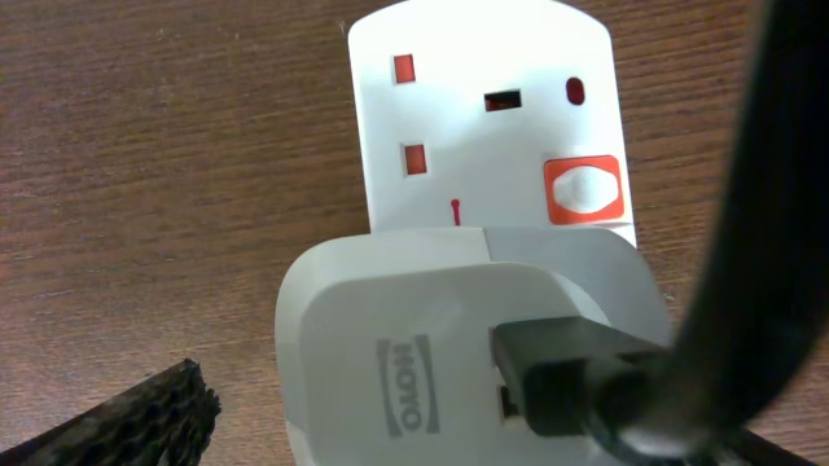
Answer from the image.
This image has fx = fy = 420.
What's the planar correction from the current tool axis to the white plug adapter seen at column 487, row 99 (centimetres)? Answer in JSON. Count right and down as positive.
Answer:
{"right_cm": 2.0, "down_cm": -5.7}
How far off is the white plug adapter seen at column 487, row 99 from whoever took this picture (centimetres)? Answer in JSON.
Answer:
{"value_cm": 10.8}
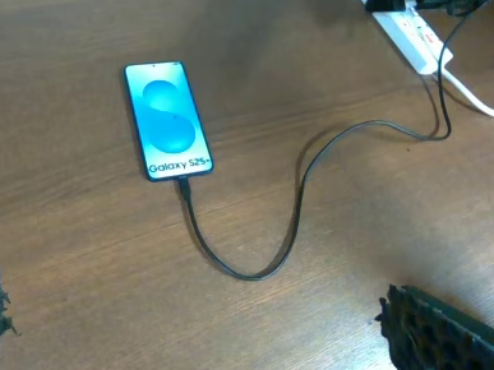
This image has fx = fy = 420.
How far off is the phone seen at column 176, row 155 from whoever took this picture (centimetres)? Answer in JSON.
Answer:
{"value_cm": 46.3}
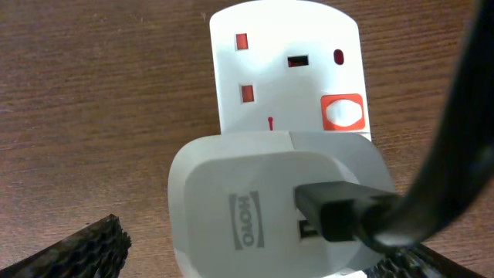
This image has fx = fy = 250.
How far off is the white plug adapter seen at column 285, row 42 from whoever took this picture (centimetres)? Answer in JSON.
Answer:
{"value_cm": 11.3}
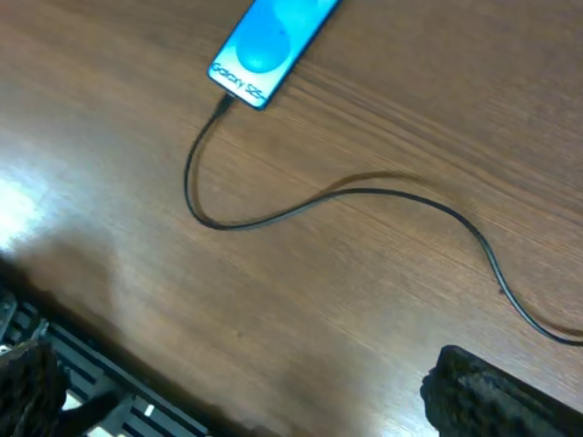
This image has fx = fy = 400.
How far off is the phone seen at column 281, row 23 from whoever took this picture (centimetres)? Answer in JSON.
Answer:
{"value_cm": 39.5}
